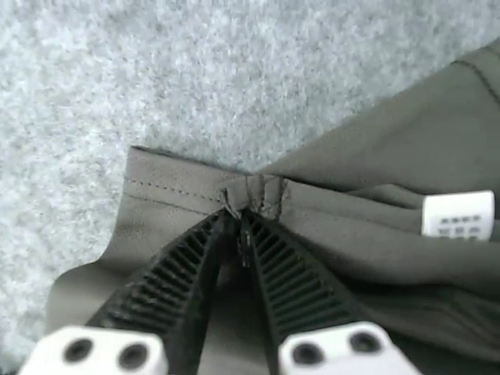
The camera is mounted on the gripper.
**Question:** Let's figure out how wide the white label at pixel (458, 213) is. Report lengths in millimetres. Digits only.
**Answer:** 15

